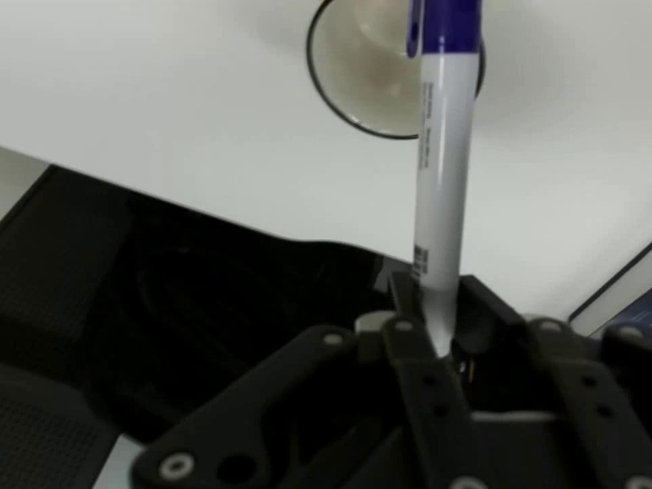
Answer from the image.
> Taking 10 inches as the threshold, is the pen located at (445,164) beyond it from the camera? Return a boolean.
False
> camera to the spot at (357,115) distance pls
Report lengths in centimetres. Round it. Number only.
30
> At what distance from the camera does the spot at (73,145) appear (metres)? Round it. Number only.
0.54
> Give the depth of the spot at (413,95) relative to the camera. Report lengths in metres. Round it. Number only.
0.31
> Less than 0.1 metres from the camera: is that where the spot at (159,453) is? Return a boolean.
True
